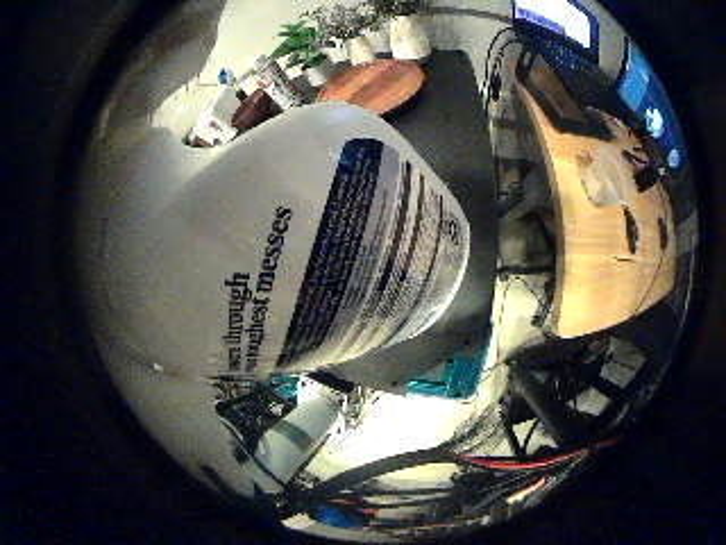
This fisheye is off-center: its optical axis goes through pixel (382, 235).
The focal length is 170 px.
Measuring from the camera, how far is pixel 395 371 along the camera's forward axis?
0.712 ft

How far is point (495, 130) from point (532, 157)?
0.33 metres

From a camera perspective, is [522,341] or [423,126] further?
[522,341]

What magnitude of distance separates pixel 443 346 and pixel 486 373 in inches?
42.41

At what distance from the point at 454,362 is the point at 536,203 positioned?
0.54 m

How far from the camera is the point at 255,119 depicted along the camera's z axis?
0.41m

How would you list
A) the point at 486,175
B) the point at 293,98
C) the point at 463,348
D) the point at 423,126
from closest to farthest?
the point at 463,348
the point at 486,175
the point at 423,126
the point at 293,98

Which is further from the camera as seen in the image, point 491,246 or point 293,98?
point 293,98

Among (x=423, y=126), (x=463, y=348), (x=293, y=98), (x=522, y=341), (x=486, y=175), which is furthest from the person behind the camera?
(x=522, y=341)

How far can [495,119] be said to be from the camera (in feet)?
2.05

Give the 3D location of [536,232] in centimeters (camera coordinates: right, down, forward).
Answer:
(96.3, 1.0, 87.5)

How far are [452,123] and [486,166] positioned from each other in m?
0.12

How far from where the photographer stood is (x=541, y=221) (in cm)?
86.9

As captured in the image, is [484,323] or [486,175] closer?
[484,323]

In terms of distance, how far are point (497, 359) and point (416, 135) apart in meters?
1.28

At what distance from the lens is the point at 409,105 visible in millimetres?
322

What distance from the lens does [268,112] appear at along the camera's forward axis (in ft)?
1.47

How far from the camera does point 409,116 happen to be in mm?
314

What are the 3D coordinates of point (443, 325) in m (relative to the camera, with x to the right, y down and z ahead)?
(0.081, 0.137, 0.220)

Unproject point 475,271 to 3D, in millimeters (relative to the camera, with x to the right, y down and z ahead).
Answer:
(127, 58, 227)

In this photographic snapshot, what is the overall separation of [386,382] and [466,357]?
0.13 metres

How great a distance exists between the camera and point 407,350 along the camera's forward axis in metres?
0.22

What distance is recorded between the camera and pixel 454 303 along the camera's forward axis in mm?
224
